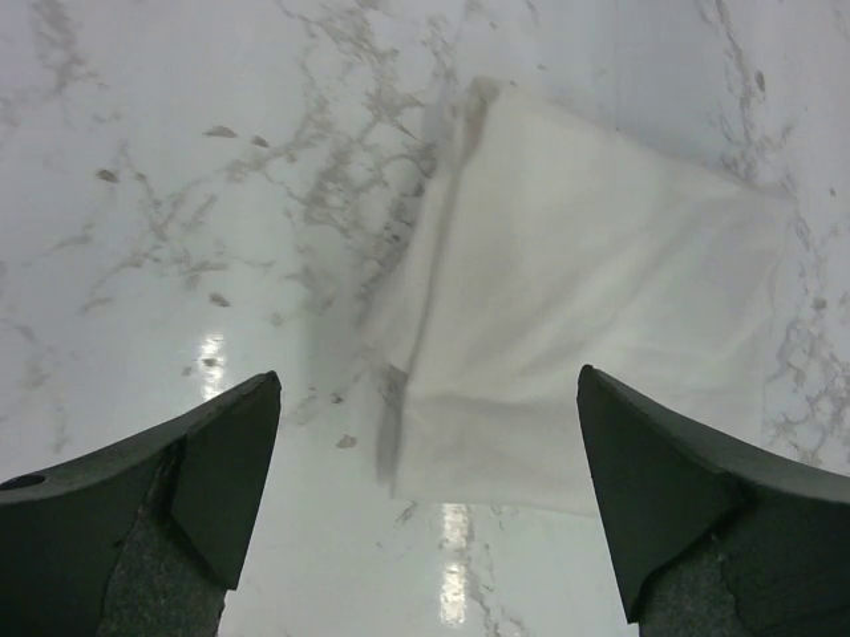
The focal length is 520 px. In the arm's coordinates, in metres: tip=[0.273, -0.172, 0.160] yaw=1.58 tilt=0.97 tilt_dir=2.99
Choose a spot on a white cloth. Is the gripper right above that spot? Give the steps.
White cloth: pixel (571, 246)
Going straight down, the gripper lands at: (369, 371)
Error right in the image ≈ 0.110 m
Error up in the image ≈ 0.070 m
Image right, in the arm's axes = (cos(yaw), sin(yaw)) = (cos(1.58), sin(1.58)) = (-0.009, 1.000)
Image up, in the arm's axes = (-sin(yaw), cos(yaw)) = (-1.000, -0.009)
Move = error right * image right + error up * image up = 0.110 * (-0.009, 1.000) + 0.070 * (-1.000, -0.009) = (-0.071, 0.109) m
New position = tip + move = (0.273, -0.172) + (-0.071, 0.109) = (0.202, -0.063) m
Length of the move = sqrt((-0.071)^2 + 0.109^2) = 0.130 m
Lined up (within 0.02 m)? 0.130 >= 0.02, so no
